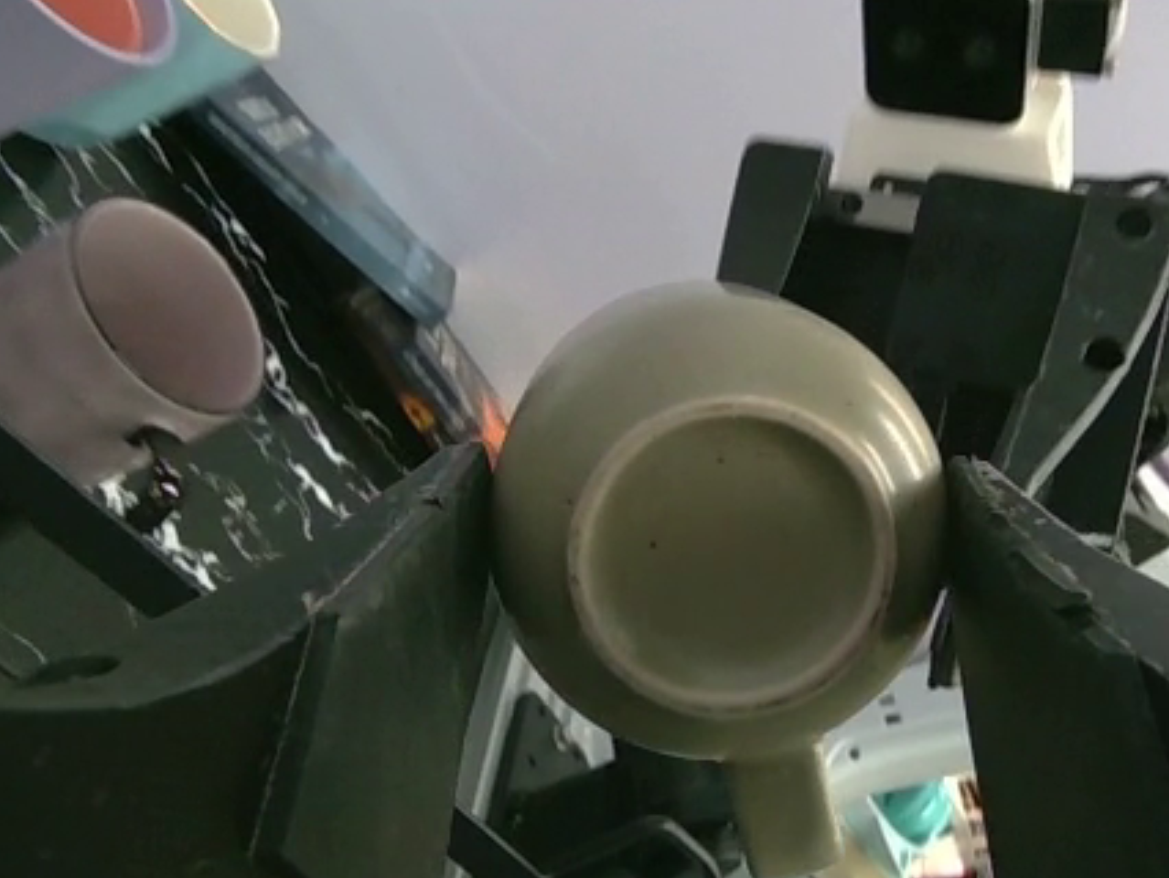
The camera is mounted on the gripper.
Which half of the frame is the worse place to drop a tool that must not touch the purple cup at pixel (12, 1), left or right?
left
To focus on the light blue cup at pixel (226, 17) instead of the purple cup at pixel (12, 1), should a photographer set the lens nearer or farther?
farther
Packing a shelf left to right in the order shown in the photo, does the purple cup at pixel (12, 1) go in before or after the mug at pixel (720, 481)?
before
Counting items across the picture from one side, which side, right or left, should you count from for the light blue cup at pixel (226, 17) to be counted after the mug?
right
Rebuilding this photo as paper cutout layers, should the purple cup at pixel (12, 1) be placed behind the mug?
yes
